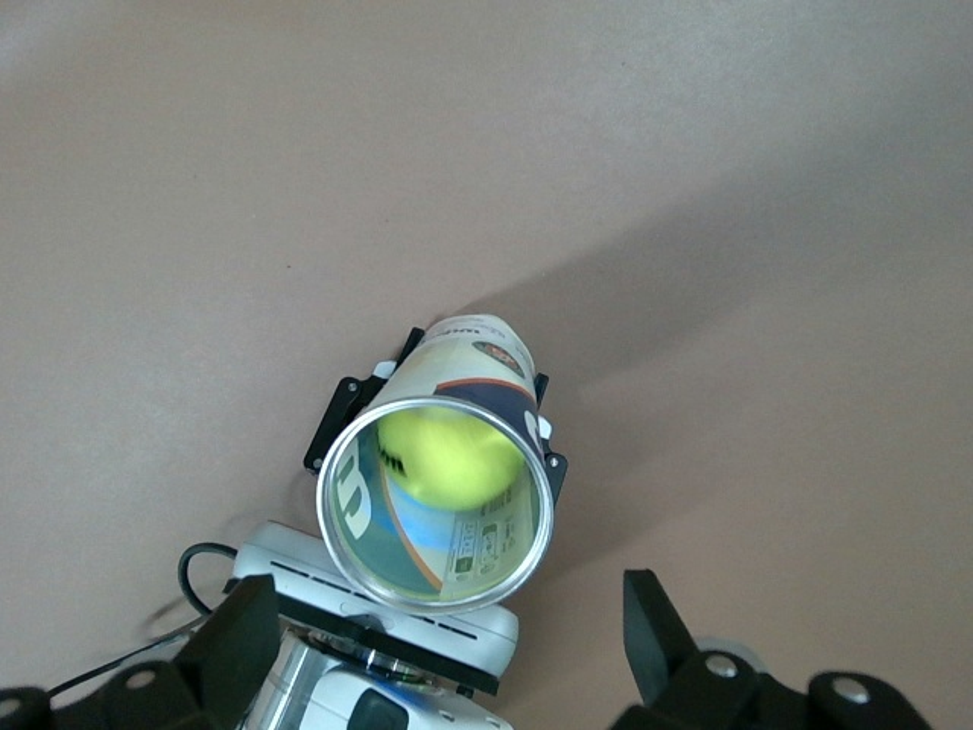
Query: Moving forward 5 inches along where it's aimed, does the hand stay short of the can located at (423, 558)? (Y/N)
Result: N
Query: Moving forward 2 inches along where it's aimed, does the hand stay short of the tennis ball? (Y/N)
Result: Y
Query: left or right of the gripper, the can located at (423, 558)?
Result: I'm going with left.
Query: how much do i slide the jaws over and up or down so they're lined up on the tennis ball
Result: 0.2 inches to the left and 0.6 inches up should do it.
